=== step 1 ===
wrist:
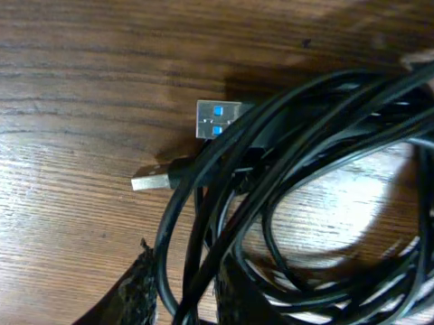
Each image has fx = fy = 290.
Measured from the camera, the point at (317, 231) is 13 centimeters away.
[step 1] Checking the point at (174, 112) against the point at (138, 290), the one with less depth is the point at (138, 290).
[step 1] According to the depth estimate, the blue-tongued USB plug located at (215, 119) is 10 centimeters from the camera.
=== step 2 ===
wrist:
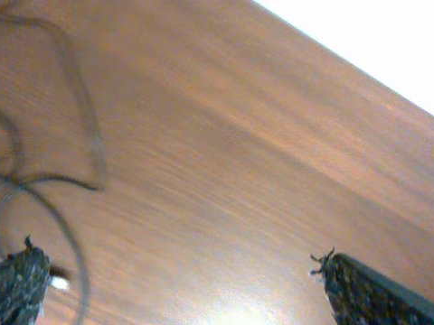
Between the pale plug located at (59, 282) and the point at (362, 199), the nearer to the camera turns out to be the pale plug located at (59, 282).
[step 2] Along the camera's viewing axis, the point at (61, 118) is 29 centimeters out.
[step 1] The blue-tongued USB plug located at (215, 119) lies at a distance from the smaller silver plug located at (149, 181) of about 3 centimeters.
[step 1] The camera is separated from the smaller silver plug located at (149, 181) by 11 centimeters.
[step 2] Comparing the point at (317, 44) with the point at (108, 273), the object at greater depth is the point at (317, 44).
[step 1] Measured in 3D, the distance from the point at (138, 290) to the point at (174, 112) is 6 centimeters.
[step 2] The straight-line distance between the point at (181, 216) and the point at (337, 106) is 24 centimeters.
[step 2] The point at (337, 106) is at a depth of 39 centimeters.
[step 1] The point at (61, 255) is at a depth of 13 centimeters.
